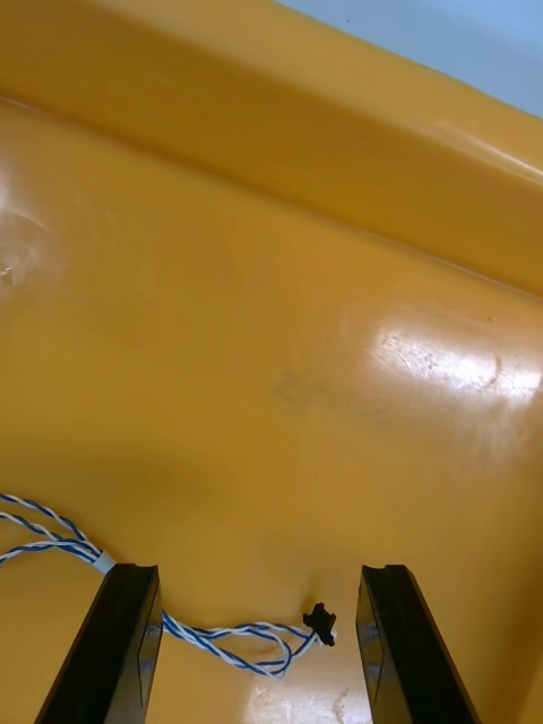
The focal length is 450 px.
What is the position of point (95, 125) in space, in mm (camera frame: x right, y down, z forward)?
(-56, -80, 150)

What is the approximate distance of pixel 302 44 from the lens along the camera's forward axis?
0.096 metres

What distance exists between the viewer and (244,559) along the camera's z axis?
172 mm

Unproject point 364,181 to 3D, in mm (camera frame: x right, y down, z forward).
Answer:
(30, -53, 132)

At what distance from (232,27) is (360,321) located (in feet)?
0.339

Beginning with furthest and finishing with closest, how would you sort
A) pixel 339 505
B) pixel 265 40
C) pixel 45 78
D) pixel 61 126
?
pixel 339 505
pixel 61 126
pixel 45 78
pixel 265 40

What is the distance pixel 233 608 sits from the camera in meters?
0.173

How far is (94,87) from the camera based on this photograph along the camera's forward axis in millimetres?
128

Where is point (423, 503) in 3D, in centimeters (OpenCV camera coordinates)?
(6.5, 5.7, 17.9)

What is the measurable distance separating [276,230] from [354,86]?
0.219 ft

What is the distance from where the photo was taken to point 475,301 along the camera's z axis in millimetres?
174

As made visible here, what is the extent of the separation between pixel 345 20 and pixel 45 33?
0.106 m

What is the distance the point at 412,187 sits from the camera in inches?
4.97

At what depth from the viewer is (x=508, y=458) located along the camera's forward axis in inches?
7.17

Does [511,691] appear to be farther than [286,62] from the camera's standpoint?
Yes

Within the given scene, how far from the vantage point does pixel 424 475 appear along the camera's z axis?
178mm

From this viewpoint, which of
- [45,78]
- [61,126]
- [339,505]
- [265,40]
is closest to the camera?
[265,40]

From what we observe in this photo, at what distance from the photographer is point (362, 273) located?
168 millimetres

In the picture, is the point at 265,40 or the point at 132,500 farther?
the point at 132,500

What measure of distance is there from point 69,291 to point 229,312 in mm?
57

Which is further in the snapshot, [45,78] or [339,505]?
[339,505]

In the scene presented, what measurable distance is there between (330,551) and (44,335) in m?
0.135

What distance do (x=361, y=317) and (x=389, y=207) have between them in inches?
1.67
